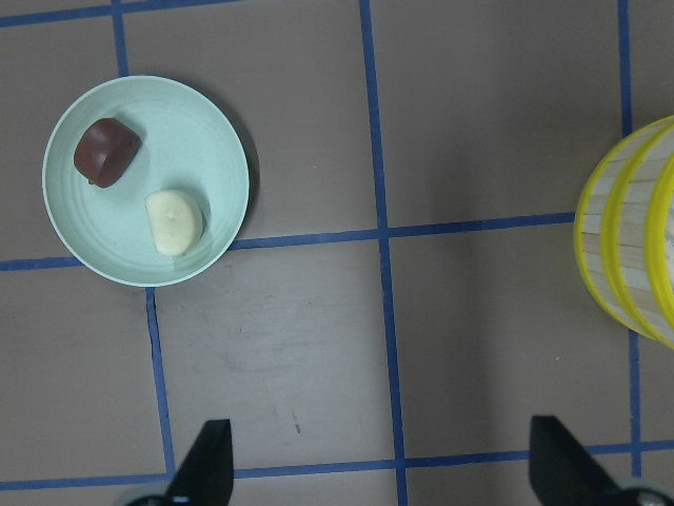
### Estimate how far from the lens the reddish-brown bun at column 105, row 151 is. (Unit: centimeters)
about 44.7 cm

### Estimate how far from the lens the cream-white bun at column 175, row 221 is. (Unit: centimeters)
about 45.0 cm

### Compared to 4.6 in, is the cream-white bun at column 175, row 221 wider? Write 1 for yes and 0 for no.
0

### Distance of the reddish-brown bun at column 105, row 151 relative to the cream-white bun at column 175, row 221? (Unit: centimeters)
about 9.0 cm

